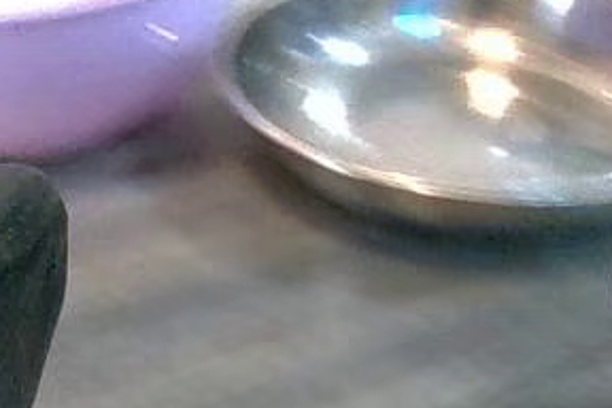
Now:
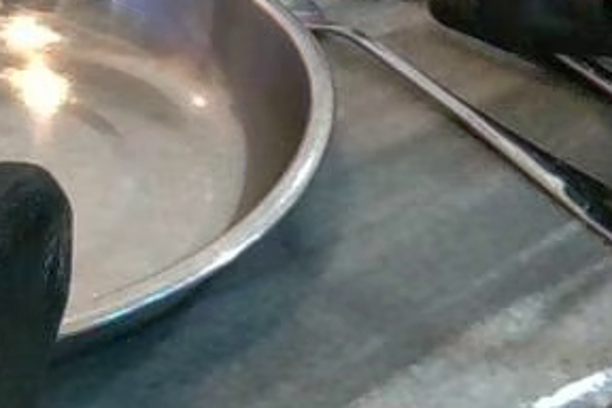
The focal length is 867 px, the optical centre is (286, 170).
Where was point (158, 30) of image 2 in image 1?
[571, 42]
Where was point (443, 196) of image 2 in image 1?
out of view
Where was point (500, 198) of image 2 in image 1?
out of view
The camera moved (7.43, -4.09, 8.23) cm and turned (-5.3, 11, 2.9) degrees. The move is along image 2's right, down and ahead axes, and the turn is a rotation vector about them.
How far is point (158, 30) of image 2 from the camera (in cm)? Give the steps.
Match in image 1: (571, 42)
Lens distortion: small
With the camera's turn undone = (571, 42) rotated by (5.3, -11, -2.9) degrees = (390, -44)
Disparity in x = 390 - 158 = 232 px
Pixels from centre = 390 - 286 = 104 px
Depth = (focal length * move right - pixels from centre * move ahead) / disparity = (867 * 7.43 - 104 * 8.23) / 232 = (6441.81 - 855.92) / 232 = 5585.89 / 232 = 24.1 cm
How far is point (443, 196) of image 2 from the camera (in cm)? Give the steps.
Match in image 1: out of view, so can't triangulate
Depth: about 21.7 cm
